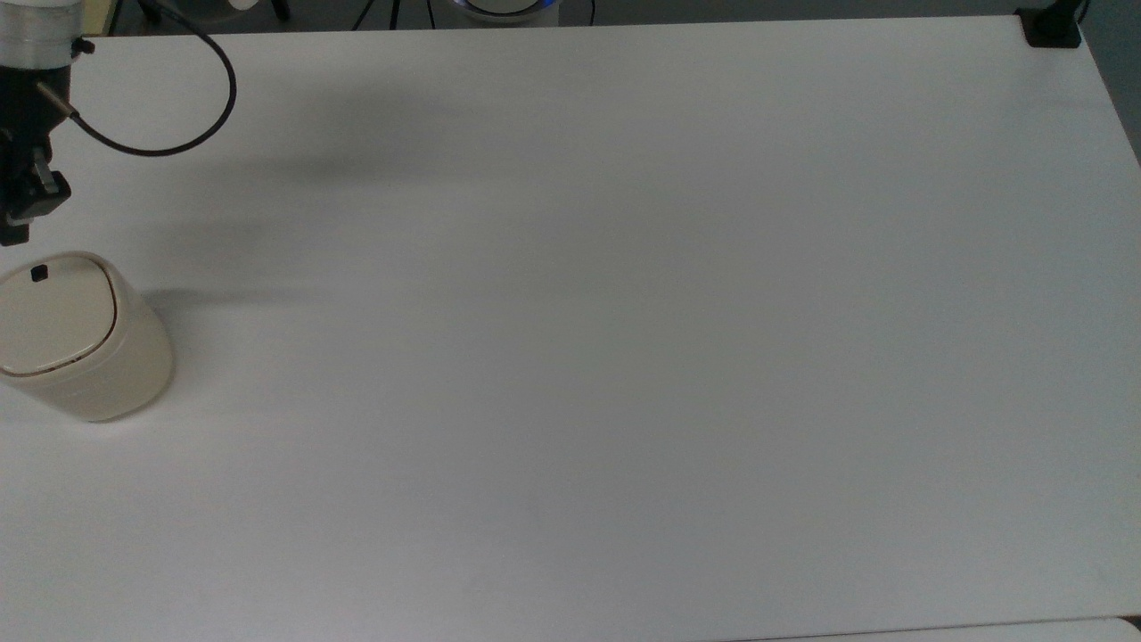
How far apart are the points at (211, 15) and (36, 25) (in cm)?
11.5
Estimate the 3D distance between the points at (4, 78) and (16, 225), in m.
0.15
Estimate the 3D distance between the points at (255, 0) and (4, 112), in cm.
19.9
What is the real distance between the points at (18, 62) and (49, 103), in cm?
4.4
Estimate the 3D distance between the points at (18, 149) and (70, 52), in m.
0.09
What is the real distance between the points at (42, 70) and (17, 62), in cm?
3.8
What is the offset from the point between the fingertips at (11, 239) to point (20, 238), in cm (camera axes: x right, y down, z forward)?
1.4, 0.0, -1.0
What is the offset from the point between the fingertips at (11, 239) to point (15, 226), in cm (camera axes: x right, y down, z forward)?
1.9, -0.9, -2.1
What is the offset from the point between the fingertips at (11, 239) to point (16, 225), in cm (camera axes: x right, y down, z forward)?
1.9, -1.0, -2.1
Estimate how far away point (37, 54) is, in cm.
56.4
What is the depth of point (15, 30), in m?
0.55
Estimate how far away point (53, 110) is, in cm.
60.5
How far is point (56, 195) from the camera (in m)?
0.62
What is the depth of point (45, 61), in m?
0.57
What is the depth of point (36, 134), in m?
0.61
